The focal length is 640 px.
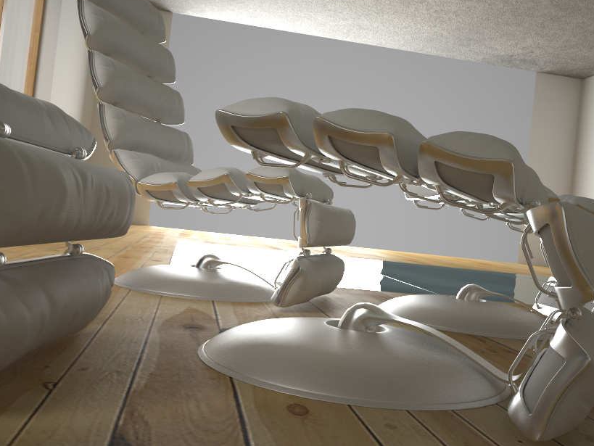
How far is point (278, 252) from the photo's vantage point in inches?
184

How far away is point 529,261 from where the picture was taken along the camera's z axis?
0.87 metres

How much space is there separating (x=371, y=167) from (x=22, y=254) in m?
1.84

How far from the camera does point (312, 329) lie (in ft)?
3.60

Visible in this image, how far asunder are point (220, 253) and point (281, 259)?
36cm

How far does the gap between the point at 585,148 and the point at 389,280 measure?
19.4ft

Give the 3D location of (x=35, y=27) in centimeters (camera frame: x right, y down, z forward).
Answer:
(-203, -152, 500)

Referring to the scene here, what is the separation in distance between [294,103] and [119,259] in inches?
75.6

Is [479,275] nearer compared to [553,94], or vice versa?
[479,275]

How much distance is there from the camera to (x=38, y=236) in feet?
2.54

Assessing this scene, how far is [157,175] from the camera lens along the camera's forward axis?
180cm

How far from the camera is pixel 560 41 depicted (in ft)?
22.2

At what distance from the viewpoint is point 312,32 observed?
7444mm

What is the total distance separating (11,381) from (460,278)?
3.37 metres

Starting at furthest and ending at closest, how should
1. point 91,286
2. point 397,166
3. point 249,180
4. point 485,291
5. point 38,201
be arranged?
point 485,291
point 249,180
point 91,286
point 397,166
point 38,201

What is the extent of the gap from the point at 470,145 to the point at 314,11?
20.5 feet

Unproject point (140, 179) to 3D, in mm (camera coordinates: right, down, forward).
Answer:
(-439, -122, 1811)

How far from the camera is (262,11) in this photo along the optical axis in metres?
6.91

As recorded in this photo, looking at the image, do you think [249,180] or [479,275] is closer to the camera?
[249,180]

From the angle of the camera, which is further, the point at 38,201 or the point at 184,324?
the point at 184,324

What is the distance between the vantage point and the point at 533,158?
8077mm

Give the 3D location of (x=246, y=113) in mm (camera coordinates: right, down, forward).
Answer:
(-74, -163, 954)

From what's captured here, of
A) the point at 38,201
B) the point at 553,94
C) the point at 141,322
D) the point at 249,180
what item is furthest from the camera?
the point at 553,94
